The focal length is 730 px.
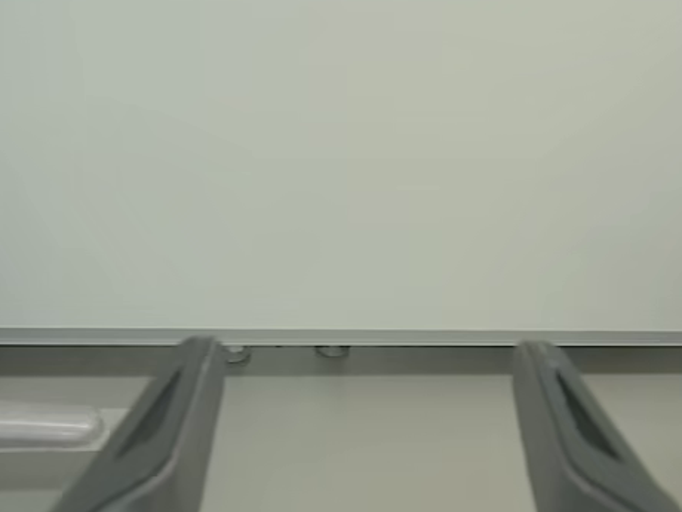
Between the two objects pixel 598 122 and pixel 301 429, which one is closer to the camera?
pixel 598 122

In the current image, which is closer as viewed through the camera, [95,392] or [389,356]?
[95,392]

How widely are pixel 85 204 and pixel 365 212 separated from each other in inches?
9.41

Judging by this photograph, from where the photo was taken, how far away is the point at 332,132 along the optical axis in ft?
1.972

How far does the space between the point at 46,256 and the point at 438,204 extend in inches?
13.69

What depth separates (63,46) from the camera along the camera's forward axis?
54.0 centimetres

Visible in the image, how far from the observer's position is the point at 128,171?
0.599 metres

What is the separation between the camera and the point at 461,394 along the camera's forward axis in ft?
2.536

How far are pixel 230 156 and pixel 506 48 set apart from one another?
0.772ft

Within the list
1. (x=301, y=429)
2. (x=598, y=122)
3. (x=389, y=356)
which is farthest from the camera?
(x=389, y=356)

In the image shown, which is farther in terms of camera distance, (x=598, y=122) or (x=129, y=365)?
(x=129, y=365)

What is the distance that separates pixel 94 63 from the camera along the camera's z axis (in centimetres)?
55.0

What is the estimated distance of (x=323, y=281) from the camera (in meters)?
0.683

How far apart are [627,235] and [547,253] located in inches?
3.07

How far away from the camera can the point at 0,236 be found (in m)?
0.619

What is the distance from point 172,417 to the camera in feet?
0.287

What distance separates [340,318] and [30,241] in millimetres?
290

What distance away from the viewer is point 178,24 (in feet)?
1.775

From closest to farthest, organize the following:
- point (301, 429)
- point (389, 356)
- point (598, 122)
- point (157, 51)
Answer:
point (157, 51), point (598, 122), point (301, 429), point (389, 356)

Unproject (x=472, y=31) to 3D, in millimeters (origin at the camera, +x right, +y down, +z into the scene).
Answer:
(103, -172, 568)

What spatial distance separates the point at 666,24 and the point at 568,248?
0.692 feet

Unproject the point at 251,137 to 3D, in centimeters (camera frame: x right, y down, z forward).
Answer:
(-7.0, -9.7, 59.5)

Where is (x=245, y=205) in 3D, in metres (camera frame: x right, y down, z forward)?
(-0.079, -0.044, 0.628)
